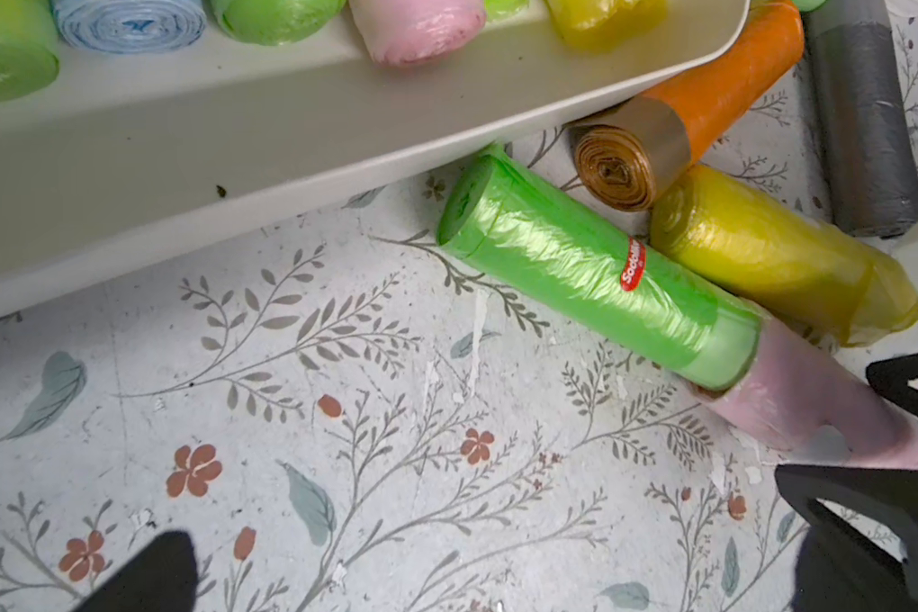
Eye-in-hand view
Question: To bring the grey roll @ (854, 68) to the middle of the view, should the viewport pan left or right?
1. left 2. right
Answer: 2. right

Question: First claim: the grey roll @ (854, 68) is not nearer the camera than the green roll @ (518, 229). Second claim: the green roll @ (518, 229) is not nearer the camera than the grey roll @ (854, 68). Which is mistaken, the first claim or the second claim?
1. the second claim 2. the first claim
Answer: 1. the second claim

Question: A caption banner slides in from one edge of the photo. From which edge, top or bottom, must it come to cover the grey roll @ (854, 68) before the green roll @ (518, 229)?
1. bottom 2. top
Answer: 2. top

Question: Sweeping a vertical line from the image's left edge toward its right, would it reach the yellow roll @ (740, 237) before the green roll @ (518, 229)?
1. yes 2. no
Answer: 2. no

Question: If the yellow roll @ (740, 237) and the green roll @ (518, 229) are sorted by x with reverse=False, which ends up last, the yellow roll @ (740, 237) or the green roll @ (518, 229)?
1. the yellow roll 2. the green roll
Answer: 1. the yellow roll

